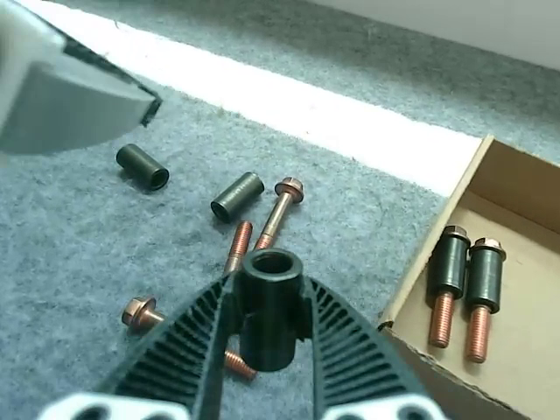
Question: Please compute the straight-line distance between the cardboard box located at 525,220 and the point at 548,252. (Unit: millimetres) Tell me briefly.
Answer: My estimate is 26 mm.

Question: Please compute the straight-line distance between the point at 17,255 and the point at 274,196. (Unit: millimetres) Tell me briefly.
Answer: My estimate is 157 mm.

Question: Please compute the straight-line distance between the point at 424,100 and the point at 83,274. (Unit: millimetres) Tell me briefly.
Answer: My estimate is 299 mm.

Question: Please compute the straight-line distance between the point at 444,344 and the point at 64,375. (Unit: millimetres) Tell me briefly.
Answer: My estimate is 192 mm.

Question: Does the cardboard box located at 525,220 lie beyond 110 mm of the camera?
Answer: yes

